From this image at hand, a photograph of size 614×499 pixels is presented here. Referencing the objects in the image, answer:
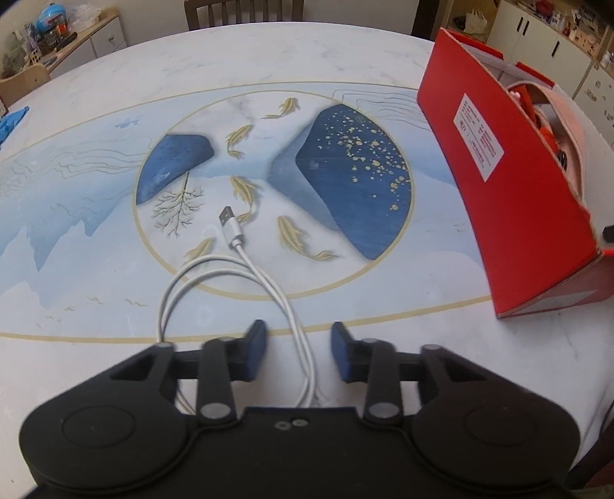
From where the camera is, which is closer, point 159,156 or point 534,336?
point 534,336

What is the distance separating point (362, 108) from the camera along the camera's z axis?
26.7cm

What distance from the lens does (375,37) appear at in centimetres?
39.2

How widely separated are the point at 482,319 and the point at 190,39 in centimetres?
58.7

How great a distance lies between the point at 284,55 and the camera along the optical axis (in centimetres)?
32.7

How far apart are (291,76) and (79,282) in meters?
0.314

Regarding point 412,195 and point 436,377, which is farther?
point 412,195

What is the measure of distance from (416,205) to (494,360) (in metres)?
0.131

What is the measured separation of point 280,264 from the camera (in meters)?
0.182

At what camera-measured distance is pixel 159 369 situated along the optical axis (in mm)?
76

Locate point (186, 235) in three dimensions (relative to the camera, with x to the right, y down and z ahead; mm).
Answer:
(-81, -19, 189)

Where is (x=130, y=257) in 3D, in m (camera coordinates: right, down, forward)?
(-0.123, -0.003, 0.179)

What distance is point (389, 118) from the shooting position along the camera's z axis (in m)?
0.263

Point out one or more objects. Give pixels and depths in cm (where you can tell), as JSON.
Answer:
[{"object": "red box", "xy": [510, 200], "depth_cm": 15.0}, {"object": "table", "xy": [96, 338], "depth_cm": 15.2}, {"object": "white USB cable", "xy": [246, 265]}]

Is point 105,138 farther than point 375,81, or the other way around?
point 375,81

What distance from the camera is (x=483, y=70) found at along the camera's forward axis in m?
0.144

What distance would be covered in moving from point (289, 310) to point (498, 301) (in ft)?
0.484

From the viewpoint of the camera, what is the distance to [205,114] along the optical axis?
25.3 cm
